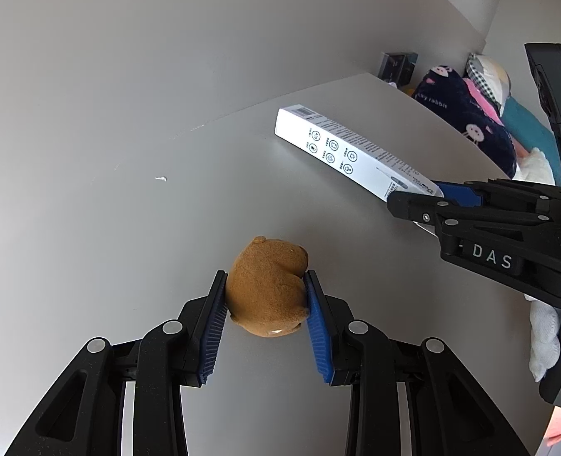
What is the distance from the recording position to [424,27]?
0.365 m

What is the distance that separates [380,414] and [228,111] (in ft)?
0.832

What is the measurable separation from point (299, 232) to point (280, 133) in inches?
3.82

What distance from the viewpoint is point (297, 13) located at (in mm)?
187

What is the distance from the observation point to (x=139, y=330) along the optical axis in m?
0.119

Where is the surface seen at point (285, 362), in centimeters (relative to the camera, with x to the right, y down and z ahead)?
(0.4, 7.1, 12.3)

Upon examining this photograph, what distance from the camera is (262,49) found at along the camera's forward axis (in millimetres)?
200

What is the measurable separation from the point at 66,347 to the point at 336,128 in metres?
0.247

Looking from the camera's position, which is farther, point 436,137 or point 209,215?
point 436,137

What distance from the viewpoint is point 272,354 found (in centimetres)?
12.5

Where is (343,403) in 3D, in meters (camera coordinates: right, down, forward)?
(0.035, 0.095, 0.113)

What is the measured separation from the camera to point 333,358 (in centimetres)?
7.0

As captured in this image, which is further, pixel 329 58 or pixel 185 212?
pixel 329 58

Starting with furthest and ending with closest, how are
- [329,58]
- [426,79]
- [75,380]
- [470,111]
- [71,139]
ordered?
[426,79] > [470,111] > [329,58] > [71,139] > [75,380]

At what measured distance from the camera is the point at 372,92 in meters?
0.308

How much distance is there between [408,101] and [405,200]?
0.856 ft

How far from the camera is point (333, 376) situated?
6.6cm
